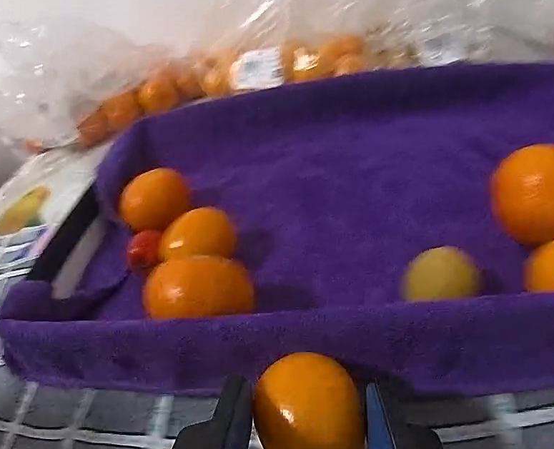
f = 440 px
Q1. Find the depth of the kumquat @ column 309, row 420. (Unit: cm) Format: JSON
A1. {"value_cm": 9.8}

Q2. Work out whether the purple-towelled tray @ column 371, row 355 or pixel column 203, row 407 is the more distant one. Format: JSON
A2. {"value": "pixel column 203, row 407"}

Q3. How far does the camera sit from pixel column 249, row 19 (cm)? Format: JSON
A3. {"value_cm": 38.1}

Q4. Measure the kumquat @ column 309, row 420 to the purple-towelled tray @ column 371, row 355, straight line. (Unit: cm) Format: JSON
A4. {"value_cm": 3.6}

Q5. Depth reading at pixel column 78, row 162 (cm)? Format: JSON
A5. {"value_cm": 40.1}

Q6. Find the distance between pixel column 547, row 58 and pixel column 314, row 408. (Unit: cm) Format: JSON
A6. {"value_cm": 32.2}

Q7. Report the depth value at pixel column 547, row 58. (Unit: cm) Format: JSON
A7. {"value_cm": 27.9}

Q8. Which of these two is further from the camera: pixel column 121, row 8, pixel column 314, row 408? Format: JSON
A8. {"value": "pixel column 121, row 8"}

